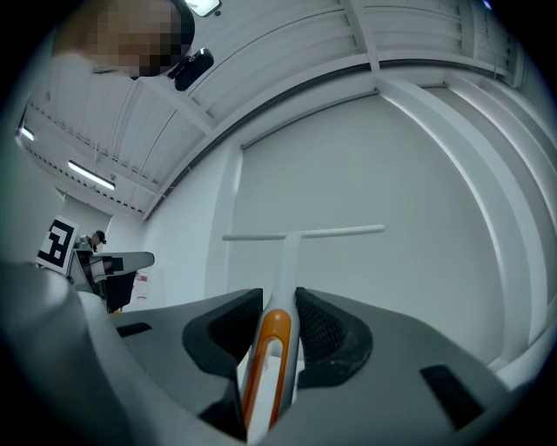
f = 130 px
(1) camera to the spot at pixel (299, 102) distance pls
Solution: About 978 millimetres
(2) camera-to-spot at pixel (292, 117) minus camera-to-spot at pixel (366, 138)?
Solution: About 434 millimetres
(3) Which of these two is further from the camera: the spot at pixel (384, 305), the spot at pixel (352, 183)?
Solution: The spot at pixel (352, 183)
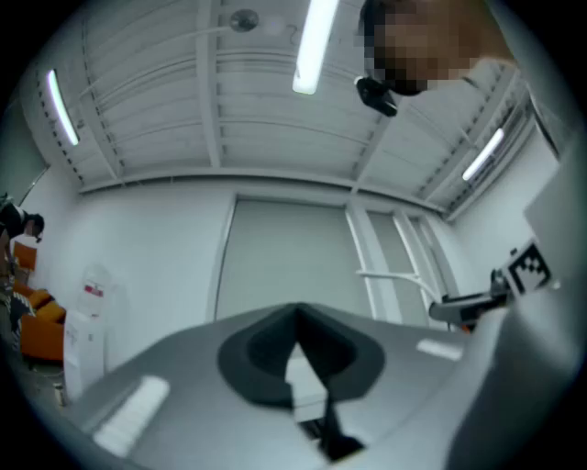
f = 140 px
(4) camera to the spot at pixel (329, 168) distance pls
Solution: About 1812 millimetres
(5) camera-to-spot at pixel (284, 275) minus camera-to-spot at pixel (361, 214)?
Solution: About -468 millimetres
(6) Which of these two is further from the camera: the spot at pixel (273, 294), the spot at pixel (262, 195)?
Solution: The spot at pixel (262, 195)
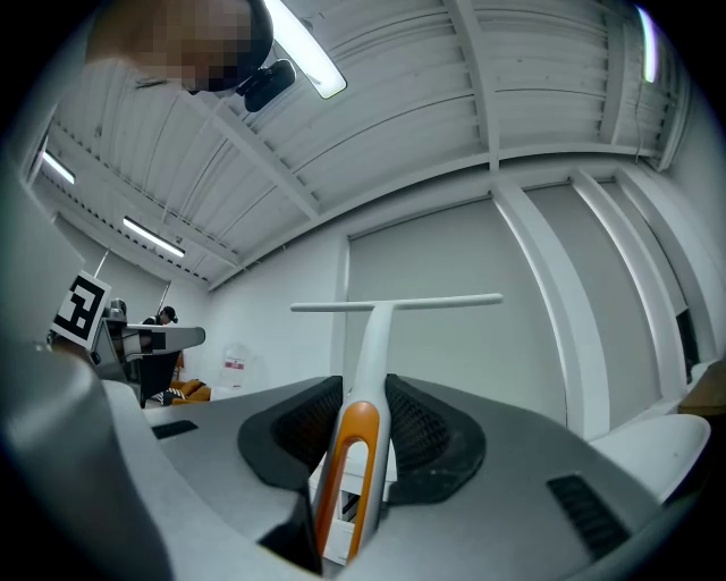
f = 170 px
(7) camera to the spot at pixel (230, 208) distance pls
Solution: About 1745 millimetres
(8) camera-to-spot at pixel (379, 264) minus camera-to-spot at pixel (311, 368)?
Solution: About 312 millimetres
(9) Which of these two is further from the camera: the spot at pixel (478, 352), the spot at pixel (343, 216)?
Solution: The spot at pixel (343, 216)
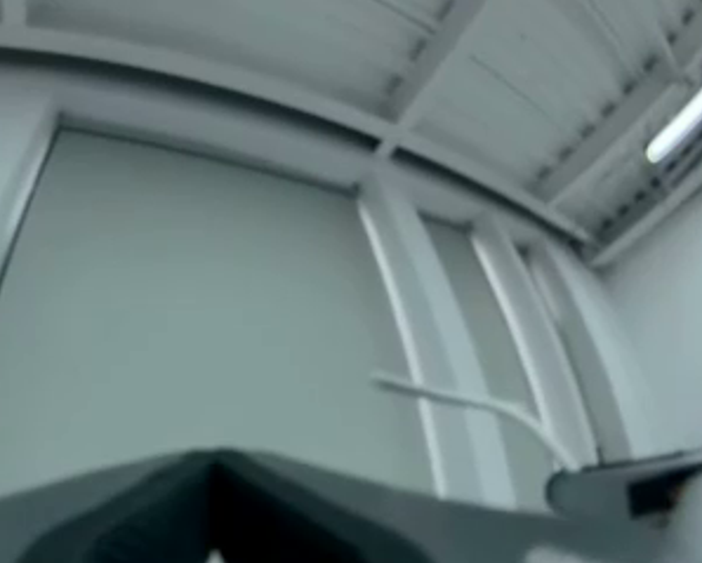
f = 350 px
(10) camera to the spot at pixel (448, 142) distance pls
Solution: About 2381 millimetres
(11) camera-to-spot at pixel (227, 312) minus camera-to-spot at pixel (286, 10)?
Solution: About -267 millimetres
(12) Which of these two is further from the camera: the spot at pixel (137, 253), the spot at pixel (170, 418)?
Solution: The spot at pixel (137, 253)
